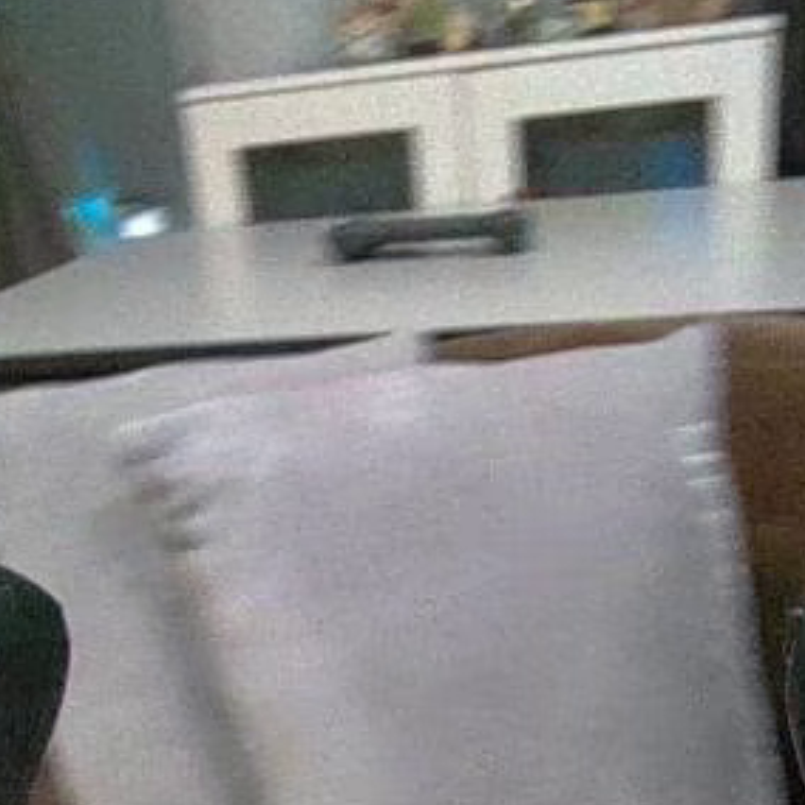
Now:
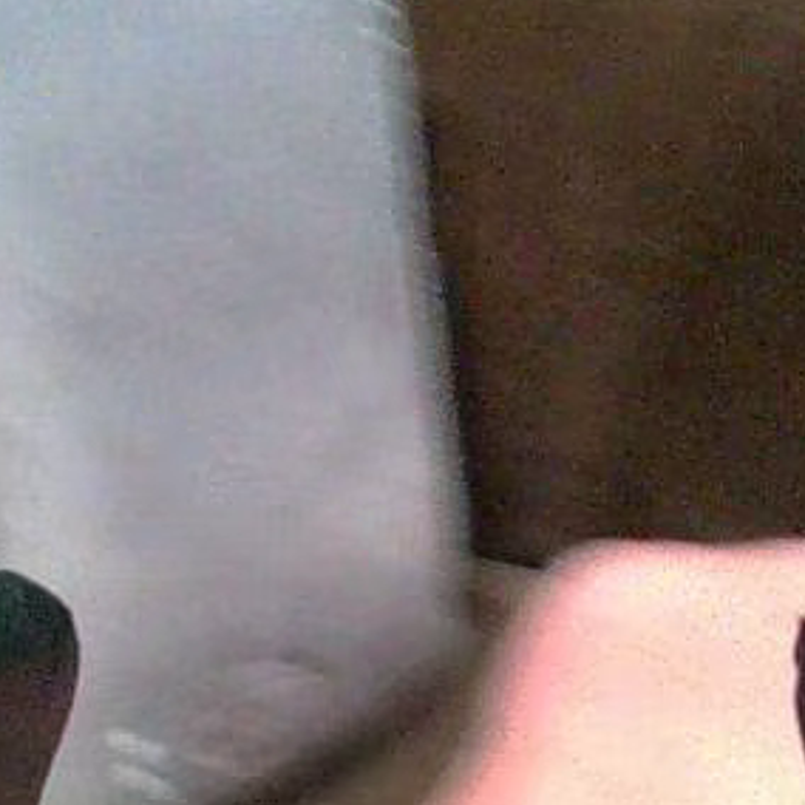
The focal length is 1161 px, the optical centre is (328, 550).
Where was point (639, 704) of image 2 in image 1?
out of view
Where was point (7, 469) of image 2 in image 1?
out of view
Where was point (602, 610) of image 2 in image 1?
out of view
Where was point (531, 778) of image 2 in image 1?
out of view
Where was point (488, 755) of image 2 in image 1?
out of view
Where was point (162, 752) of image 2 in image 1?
out of view
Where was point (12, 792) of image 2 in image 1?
on the gripper
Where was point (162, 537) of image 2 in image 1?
out of view
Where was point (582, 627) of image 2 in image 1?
out of view
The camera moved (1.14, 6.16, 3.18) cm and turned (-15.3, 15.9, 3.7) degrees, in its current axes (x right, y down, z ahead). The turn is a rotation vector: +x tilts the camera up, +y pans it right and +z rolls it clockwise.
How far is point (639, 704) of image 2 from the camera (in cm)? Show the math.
In image 1: out of view, so can't triangulate
Depth ≈ 46.0 cm
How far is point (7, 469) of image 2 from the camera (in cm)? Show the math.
In image 1: out of view, so can't triangulate
Depth ≈ 44.2 cm
